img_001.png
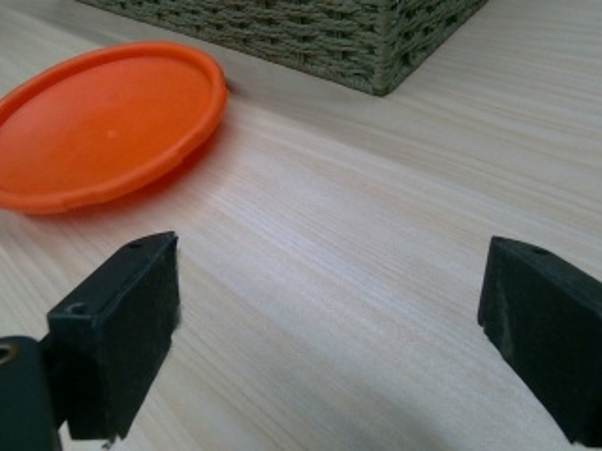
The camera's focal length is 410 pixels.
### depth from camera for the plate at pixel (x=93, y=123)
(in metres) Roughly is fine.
0.25

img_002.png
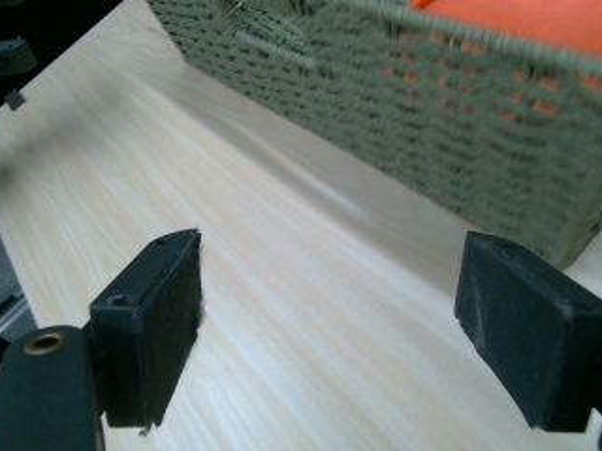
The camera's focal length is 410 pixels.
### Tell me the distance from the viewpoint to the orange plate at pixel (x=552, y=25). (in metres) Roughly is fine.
0.25

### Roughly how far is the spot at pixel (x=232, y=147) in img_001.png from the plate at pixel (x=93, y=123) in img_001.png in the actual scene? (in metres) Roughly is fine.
0.09

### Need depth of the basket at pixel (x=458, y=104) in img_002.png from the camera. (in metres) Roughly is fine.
0.16

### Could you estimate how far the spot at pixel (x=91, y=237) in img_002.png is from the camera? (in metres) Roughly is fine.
0.34

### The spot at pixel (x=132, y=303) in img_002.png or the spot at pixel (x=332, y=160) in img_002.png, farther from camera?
spot at pixel (x=332, y=160) in img_002.png

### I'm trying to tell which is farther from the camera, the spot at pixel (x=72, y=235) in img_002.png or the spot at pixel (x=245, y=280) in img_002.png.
spot at pixel (x=72, y=235) in img_002.png

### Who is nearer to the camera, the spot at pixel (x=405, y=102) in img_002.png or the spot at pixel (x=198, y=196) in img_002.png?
spot at pixel (x=405, y=102) in img_002.png

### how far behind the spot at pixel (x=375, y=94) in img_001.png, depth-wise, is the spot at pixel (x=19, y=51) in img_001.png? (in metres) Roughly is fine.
0.10

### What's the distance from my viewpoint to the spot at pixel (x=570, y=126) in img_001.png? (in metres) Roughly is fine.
0.21

